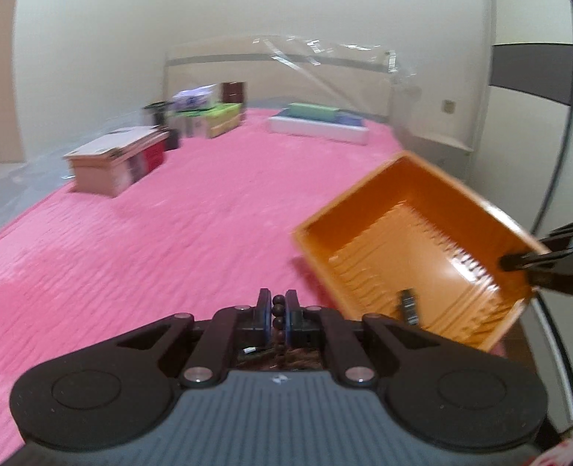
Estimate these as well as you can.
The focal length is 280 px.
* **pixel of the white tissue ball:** no white tissue ball in this image
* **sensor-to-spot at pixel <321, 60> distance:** 144cm
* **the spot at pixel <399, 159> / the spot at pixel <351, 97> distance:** 139cm
